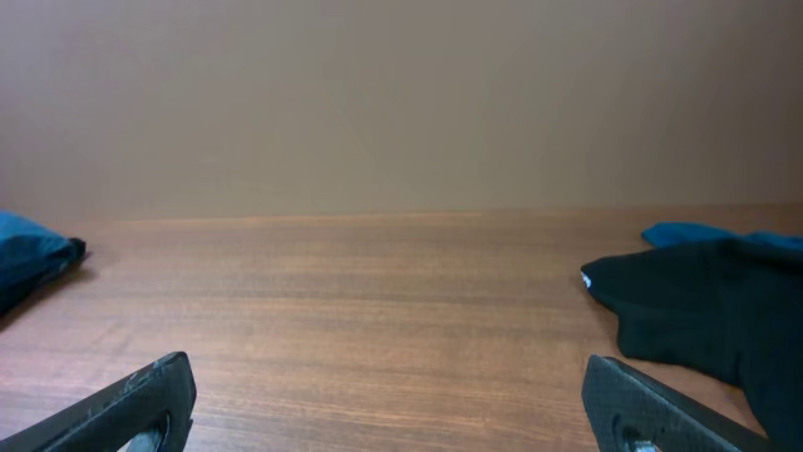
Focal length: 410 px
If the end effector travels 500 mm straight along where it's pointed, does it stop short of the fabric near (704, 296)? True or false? false
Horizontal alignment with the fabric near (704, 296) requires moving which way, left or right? right
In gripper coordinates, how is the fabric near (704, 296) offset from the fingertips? right by 271 mm, then down by 136 mm, then forward by 230 mm
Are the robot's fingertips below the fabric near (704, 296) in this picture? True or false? true
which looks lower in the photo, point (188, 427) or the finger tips point (188, 427)
